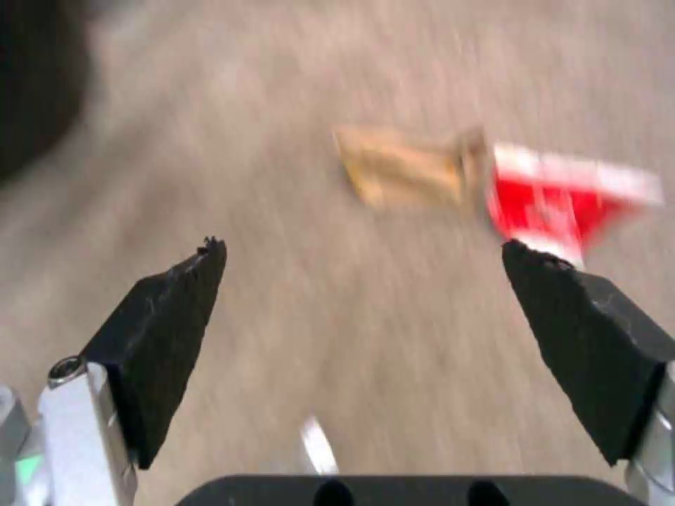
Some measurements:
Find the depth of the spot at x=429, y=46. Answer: 0.604 m
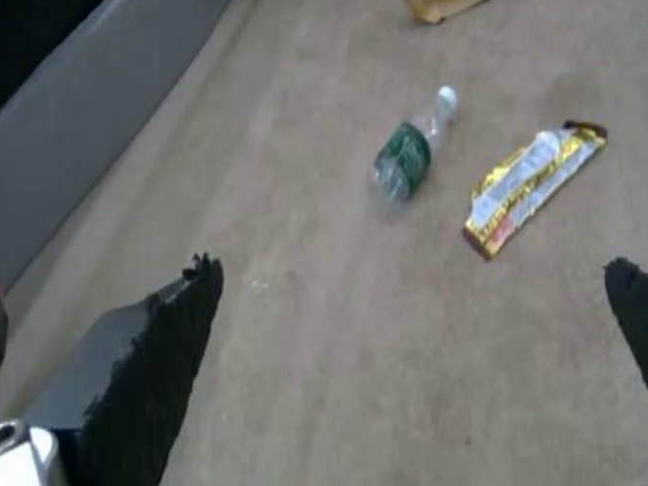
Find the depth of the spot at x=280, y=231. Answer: 0.731 m
